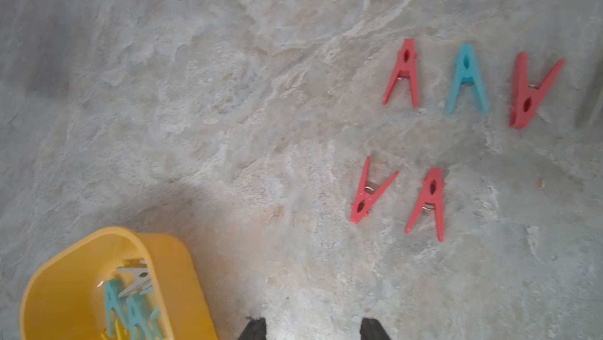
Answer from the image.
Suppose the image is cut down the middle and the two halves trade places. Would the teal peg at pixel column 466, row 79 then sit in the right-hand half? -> no
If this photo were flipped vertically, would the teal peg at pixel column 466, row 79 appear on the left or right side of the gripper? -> right
